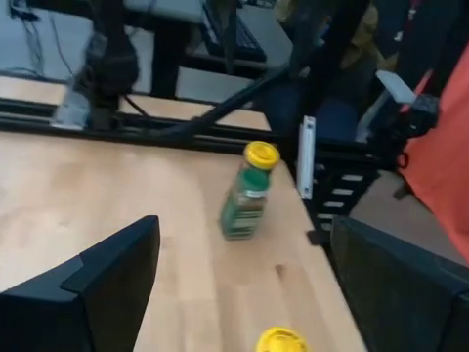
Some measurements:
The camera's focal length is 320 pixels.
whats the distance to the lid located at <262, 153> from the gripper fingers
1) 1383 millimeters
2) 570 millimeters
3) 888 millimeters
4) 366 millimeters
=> 4
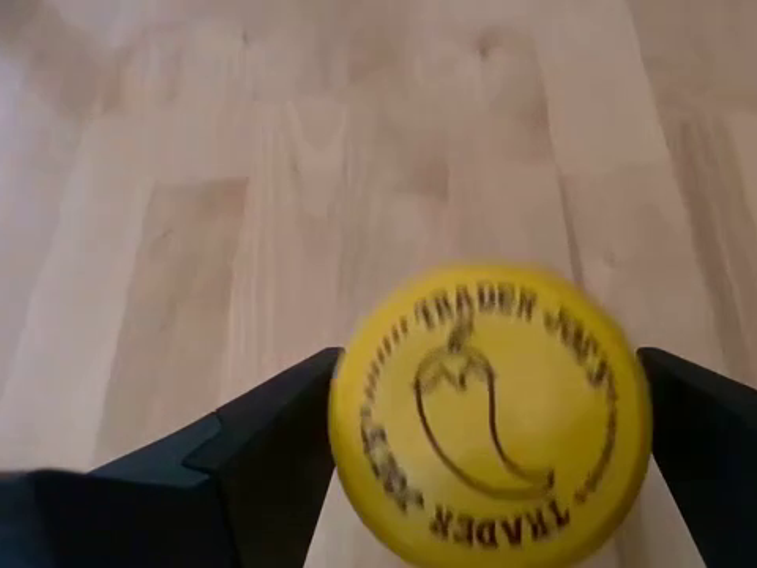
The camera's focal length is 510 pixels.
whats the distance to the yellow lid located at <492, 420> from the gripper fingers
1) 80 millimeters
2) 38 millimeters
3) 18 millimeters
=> 2
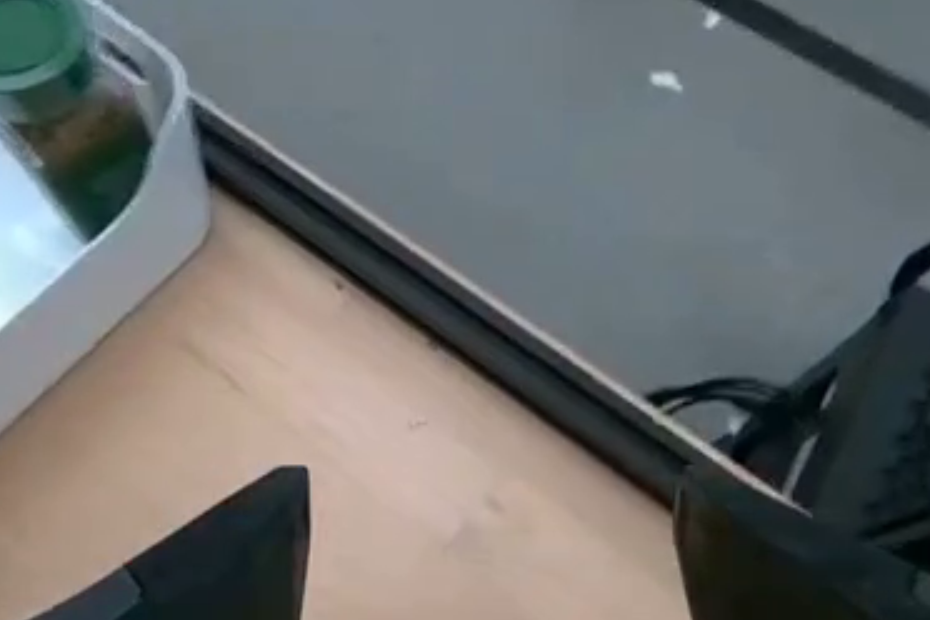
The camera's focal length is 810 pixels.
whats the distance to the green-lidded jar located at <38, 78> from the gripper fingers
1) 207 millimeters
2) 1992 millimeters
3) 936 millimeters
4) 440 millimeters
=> 1
